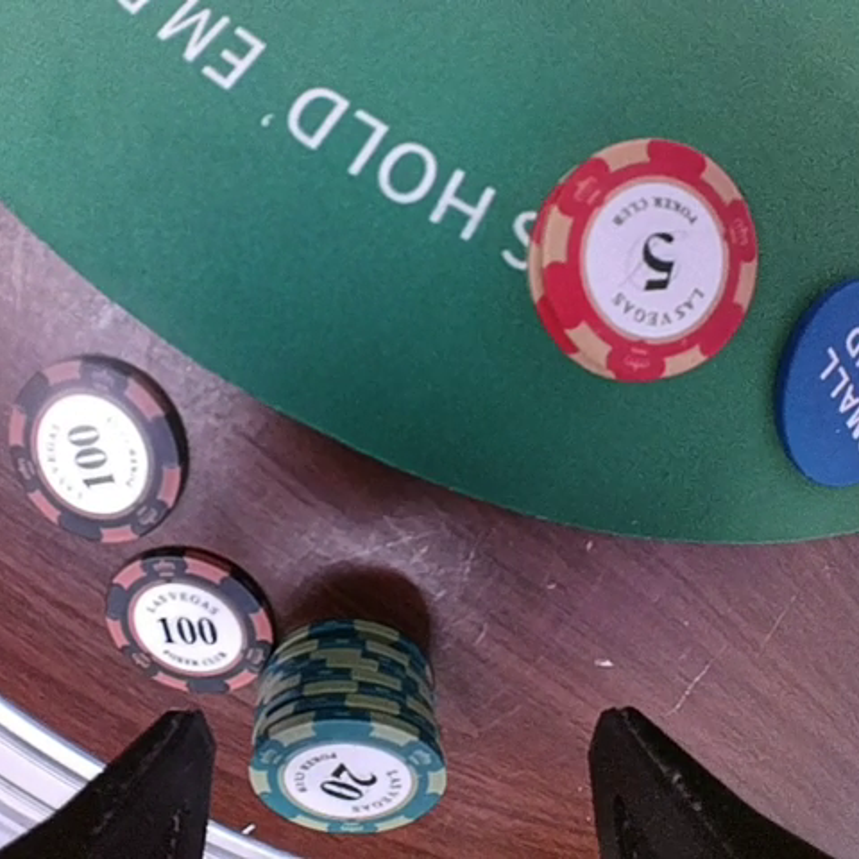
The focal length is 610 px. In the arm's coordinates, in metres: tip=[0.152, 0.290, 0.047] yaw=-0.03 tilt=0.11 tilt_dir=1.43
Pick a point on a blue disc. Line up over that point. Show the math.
Blue disc: at (854, 365)
Going straight down, the gripper lands at: (400, 691)
Error right in the image ≈ 0.100 m
Error up in the image ≈ 0.058 m
Image right, in the arm's axes = (cos(yaw), sin(yaw)) = (cos(-0.03), sin(-0.03)) = (1.000, -0.030)
Image up, in the arm's axes = (-sin(yaw), cos(yaw)) = (0.030, 1.000)
Move = error right × image right + error up × image up = 0.100 × (1.000, -0.030) + 0.058 × (0.030, 1.000) = (0.102, 0.055) m
Target = tip + move = (0.152, 0.290) + (0.102, 0.055) = (0.254, 0.345) m
Length of the move = √(0.102² + 0.055²) = 0.116 m
Already lined up (within 0.02 m)? 0.116 ≥ 0.02, so no
